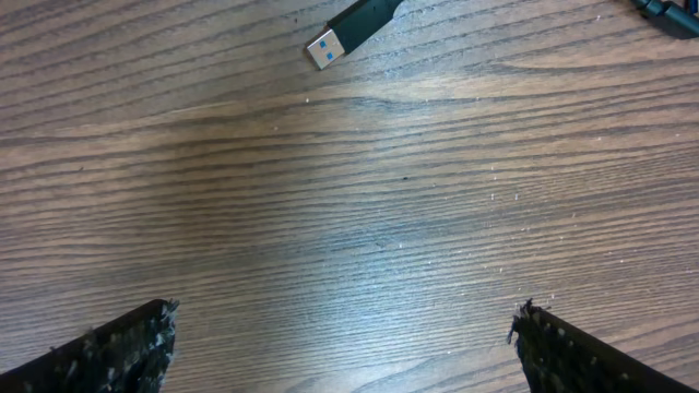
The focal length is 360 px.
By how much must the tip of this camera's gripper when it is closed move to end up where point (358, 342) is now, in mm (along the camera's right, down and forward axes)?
(5, 51, 112)

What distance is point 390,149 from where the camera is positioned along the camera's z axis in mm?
171

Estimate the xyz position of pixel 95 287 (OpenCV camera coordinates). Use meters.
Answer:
(-0.135, 0.047, 0.185)

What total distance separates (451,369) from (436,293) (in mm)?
58

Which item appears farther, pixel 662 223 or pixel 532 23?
pixel 662 223

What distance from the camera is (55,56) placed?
0.149 m

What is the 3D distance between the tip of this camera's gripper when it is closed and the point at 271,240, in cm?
9.7

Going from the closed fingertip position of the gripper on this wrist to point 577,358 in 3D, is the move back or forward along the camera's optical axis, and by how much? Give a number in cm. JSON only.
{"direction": "back", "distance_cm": 2.2}

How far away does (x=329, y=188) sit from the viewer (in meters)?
0.176

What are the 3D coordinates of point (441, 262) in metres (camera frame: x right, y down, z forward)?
(0.049, 0.035, 0.194)

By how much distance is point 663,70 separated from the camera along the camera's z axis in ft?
0.549

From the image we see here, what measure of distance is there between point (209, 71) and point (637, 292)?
0.263m

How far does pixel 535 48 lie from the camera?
16.0 cm

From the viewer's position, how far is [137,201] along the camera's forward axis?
0.562ft

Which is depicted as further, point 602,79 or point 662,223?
point 662,223

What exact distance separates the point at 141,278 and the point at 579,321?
25.2 centimetres

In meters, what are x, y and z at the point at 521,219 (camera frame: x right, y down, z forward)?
(0.090, 0.012, 0.188)

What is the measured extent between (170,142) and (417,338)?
171 millimetres

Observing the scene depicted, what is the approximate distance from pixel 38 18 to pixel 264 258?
14.0 cm

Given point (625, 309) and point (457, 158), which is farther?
point (625, 309)

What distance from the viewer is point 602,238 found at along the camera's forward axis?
195 millimetres

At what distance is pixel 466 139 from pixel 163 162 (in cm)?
14.5

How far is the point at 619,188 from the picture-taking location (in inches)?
7.31

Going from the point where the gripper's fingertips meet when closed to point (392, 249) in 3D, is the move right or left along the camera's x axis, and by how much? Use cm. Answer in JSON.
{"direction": "right", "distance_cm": 2.3}

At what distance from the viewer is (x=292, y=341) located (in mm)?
204
